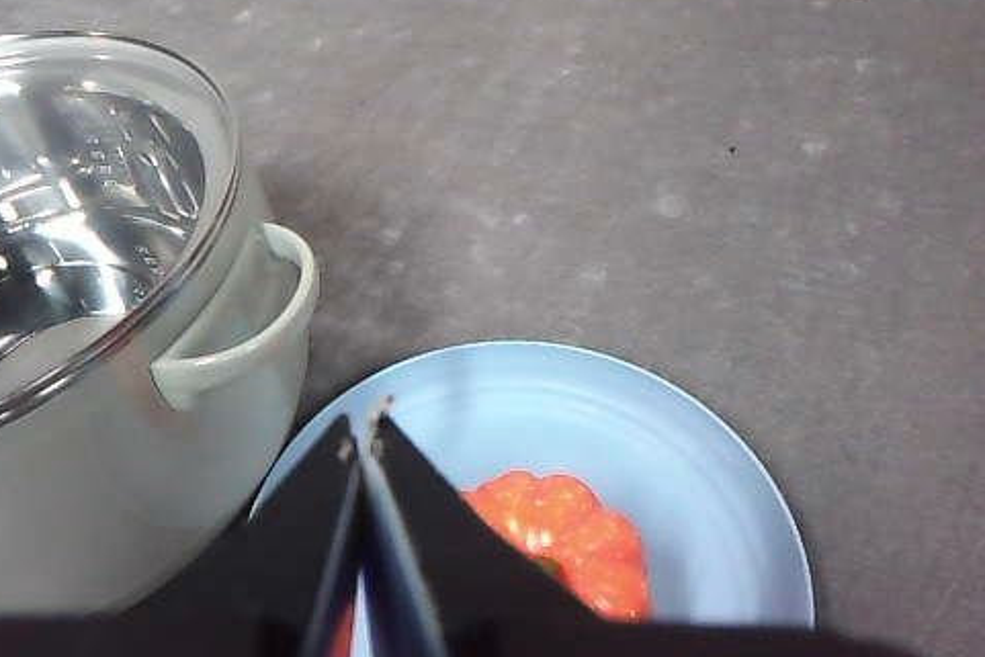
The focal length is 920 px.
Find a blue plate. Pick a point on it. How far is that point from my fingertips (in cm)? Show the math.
Where the fingertips would meet: pixel (361, 439), depth: about 13.4 cm
Blue plate: pixel (490, 408), depth: about 39.9 cm
Ahead = object depth - fingertip depth = 39.9 - 13.4 = 26.5 cm
Right of the fingertips: about 5.5 cm
Down from the fingertips: about 3.8 cm
Straight-line distance = sqrt(ahead^2 + right^2 + down^2) = sqrt(26.5^2 + 5.5^2 + 3.8^2) = 27.3 cm
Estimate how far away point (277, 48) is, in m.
0.660
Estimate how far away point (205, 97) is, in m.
0.375
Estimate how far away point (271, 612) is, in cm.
7.8
